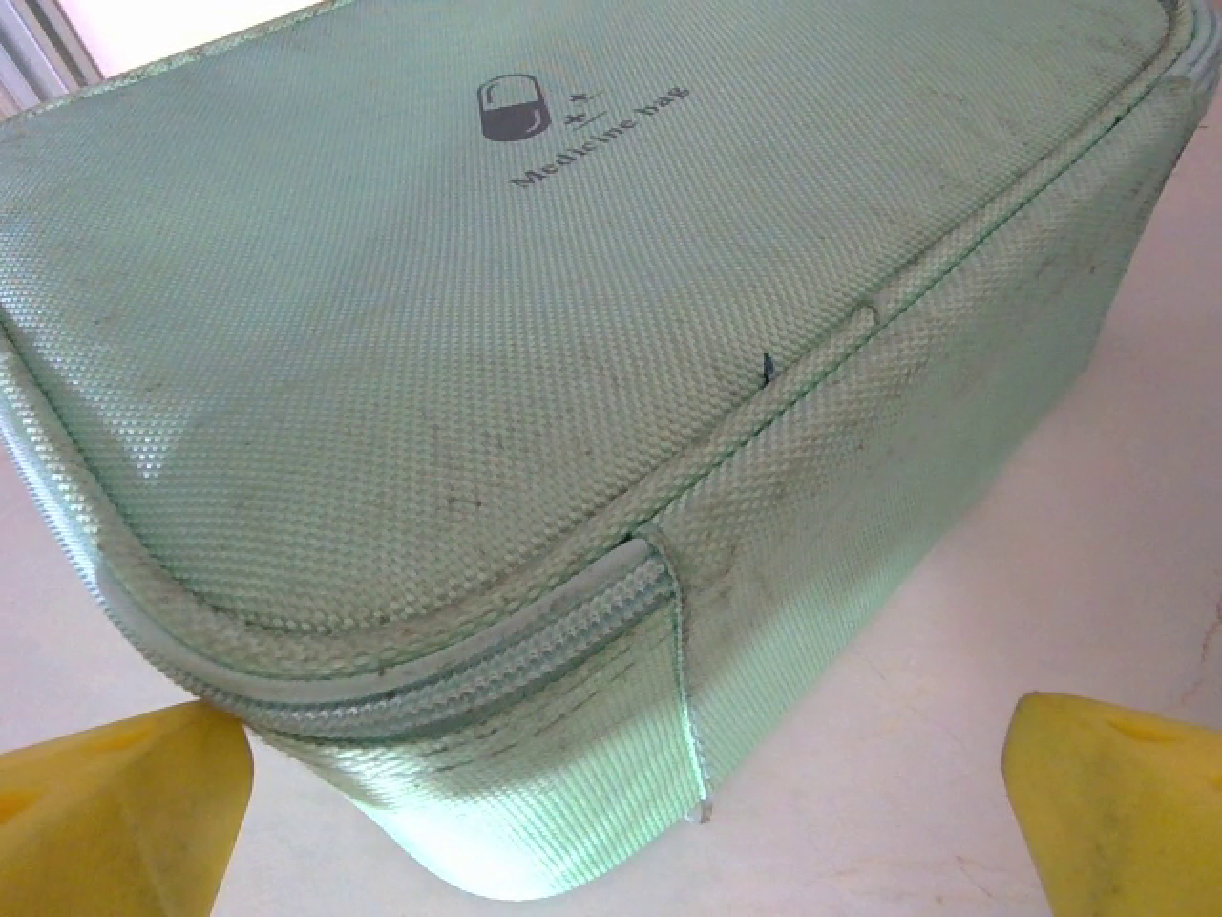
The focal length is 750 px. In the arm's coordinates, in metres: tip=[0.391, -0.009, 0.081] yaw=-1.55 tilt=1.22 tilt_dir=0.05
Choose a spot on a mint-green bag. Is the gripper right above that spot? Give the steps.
Mint-green bag: at (499, 373)
Where the gripper would land: (659, 890)
Error right in the image ≈ -0.016 m
Error up in the image ≈ 0.046 m
Image right, in the arm's axes = (cos(yaw), sin(yaw)) = (cos(-1.55), sin(-1.55)) = (0.021, -1.000)
Image up, in the arm's axes = (-sin(yaw), cos(yaw)) = (1.000, 0.021)
Move = error right × image right + error up × image up = -0.016 × (0.021, -1.000) + 0.046 × (1.000, 0.021) = (0.046, 0.017) m
Target = tip + move = (0.391, -0.009) + (0.046, 0.017) = (0.437, 0.008) m
Length of the move = √(0.046² + 0.017²) = 0.049 m
Lined up (within 0.02 m)? 0.049 ≥ 0.02, so no
